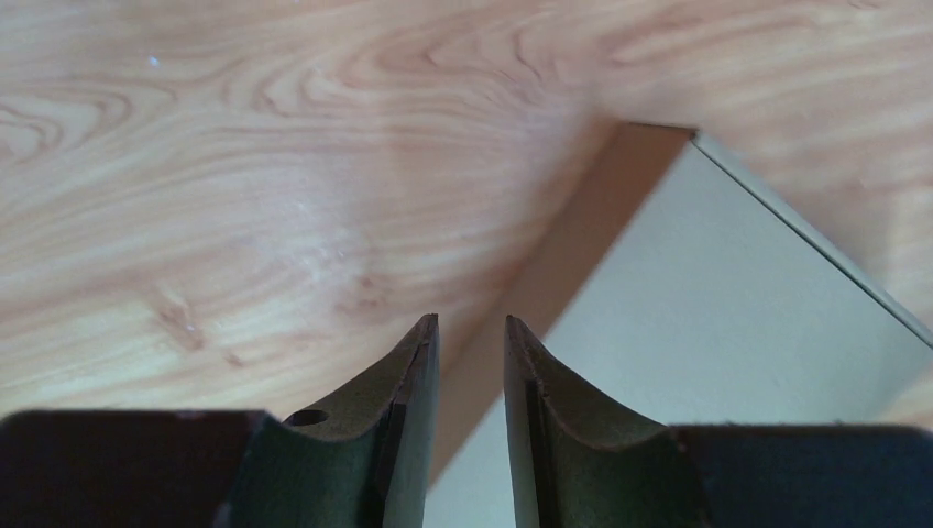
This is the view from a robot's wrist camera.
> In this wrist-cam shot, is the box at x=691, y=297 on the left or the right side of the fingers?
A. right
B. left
A
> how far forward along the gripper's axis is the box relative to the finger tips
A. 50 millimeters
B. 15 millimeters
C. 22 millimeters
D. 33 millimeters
D
